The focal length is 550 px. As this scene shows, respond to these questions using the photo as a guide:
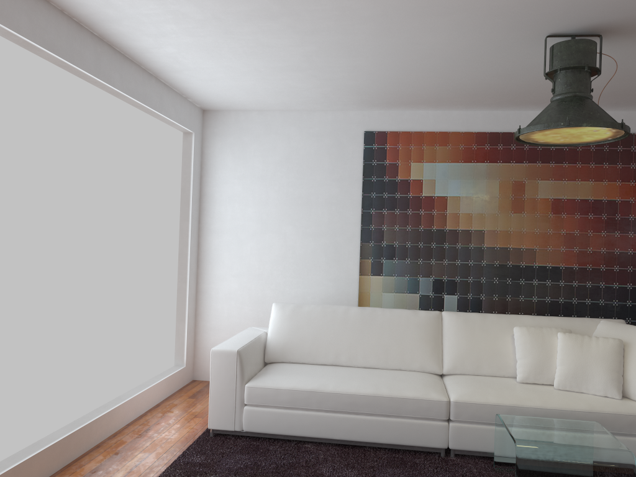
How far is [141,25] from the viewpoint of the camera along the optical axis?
3114 millimetres

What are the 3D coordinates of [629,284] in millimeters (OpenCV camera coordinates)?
(2595, 385, 4588)

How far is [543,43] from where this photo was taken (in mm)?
3161

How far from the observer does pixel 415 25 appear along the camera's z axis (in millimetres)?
2976

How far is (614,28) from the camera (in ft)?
9.56

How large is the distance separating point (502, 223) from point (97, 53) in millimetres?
3386

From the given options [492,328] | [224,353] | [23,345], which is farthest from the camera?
[23,345]

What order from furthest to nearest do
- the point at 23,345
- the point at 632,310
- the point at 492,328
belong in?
1. the point at 23,345
2. the point at 632,310
3. the point at 492,328

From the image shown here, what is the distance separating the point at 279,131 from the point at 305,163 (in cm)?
38

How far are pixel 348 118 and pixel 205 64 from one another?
157 centimetres

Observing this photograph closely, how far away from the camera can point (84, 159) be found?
6277 millimetres

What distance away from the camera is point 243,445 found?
3473 mm

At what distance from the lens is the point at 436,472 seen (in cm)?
316

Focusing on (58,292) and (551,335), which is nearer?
(551,335)

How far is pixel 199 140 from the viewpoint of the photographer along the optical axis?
504 cm

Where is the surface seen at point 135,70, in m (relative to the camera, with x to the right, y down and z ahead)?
(-1.26, -1.15, 3.78)

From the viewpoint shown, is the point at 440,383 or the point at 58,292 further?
the point at 58,292

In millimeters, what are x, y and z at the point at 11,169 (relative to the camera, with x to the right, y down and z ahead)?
(-3338, -748, 5999)

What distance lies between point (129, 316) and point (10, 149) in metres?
2.22

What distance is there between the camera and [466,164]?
188 inches

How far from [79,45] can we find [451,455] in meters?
3.27

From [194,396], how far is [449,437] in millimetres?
2188

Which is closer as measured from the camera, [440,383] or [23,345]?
[440,383]
